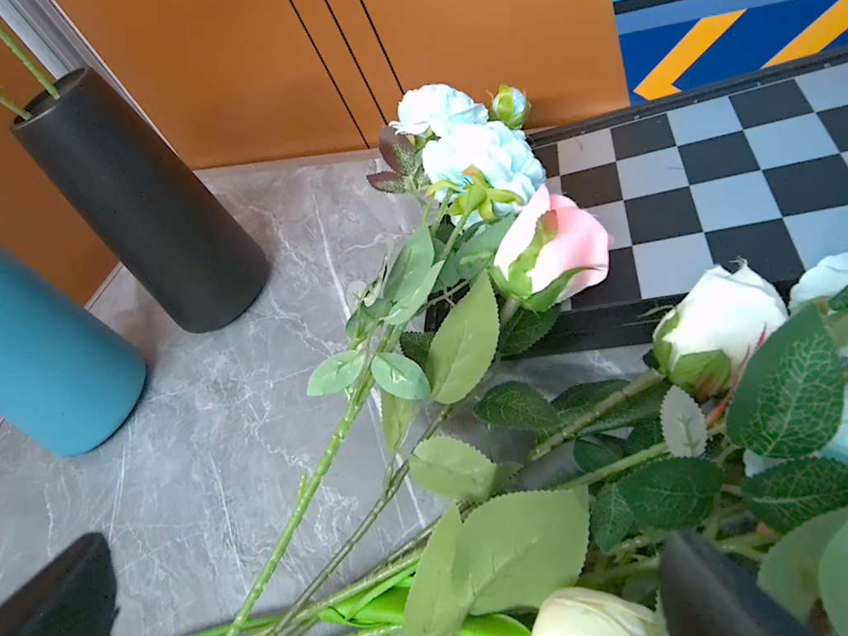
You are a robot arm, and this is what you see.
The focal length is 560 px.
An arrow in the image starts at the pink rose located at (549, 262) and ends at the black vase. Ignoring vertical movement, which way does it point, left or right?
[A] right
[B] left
B
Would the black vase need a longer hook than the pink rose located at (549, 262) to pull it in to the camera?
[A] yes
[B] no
A
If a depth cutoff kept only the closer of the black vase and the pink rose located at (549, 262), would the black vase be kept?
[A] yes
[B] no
B
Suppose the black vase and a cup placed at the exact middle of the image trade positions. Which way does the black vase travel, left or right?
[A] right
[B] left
A
